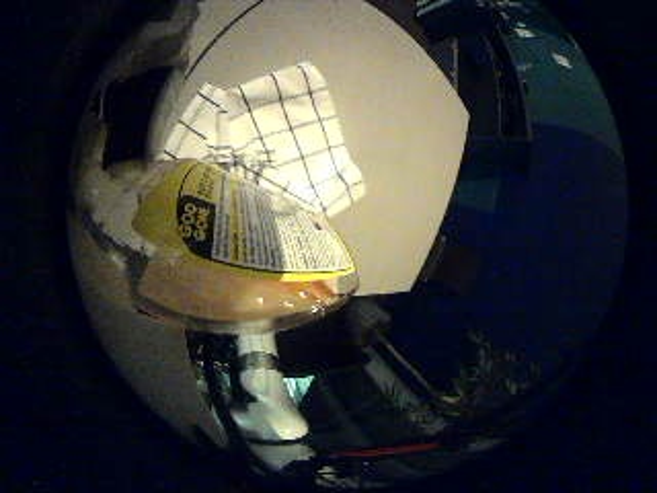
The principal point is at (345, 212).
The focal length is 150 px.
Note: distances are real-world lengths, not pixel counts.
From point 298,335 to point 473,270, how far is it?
6.448 ft

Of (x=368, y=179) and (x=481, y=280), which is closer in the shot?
(x=368, y=179)

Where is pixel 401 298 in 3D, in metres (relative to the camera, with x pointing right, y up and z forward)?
(0.690, -1.234, 1.816)

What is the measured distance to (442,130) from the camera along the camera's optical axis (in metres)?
0.437

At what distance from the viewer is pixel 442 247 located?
1.390 metres

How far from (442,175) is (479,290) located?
141.0cm

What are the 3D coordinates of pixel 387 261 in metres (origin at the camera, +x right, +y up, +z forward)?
(0.108, -0.161, 0.428)

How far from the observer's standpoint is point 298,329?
139.0 cm

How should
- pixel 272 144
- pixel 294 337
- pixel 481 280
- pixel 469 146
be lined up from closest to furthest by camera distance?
1. pixel 272 144
2. pixel 469 146
3. pixel 481 280
4. pixel 294 337

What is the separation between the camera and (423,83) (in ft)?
1.196

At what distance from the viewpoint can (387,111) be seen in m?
0.327

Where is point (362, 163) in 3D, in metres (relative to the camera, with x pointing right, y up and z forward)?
(0.027, 0.093, 0.325)

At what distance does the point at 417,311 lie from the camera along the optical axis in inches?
62.31

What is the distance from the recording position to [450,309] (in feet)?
4.166

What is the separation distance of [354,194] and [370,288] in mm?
301

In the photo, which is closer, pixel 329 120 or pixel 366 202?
pixel 329 120

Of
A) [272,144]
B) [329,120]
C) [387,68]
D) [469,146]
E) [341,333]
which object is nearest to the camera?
[272,144]

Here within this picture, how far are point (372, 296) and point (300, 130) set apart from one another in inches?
77.50

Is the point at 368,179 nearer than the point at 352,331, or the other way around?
the point at 368,179

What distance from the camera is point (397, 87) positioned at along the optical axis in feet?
1.069

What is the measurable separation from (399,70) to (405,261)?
22.40 inches

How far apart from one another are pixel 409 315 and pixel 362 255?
6.385ft

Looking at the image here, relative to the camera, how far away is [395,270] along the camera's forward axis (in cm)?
45.5
